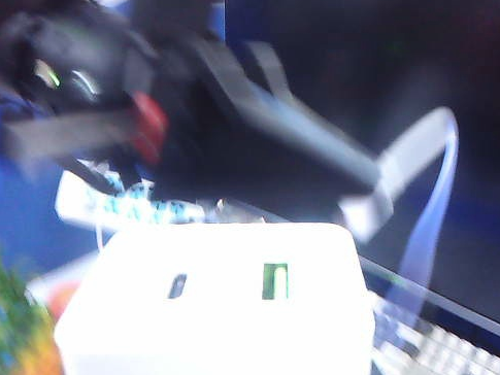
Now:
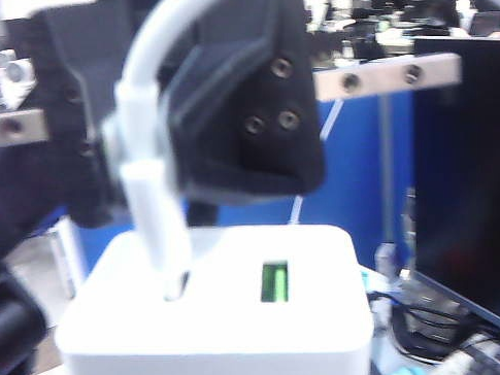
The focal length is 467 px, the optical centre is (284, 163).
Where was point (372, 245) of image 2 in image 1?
hidden
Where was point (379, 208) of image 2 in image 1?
hidden
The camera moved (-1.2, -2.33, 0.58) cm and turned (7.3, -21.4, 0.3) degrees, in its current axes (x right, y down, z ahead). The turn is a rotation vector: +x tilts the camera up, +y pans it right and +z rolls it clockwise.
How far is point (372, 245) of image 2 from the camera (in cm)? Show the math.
In image 1: hidden, so can't triangulate
Estimated depth: about 100.7 cm
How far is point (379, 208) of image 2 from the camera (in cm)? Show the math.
In image 1: hidden, so can't triangulate
Estimated depth: about 98.4 cm
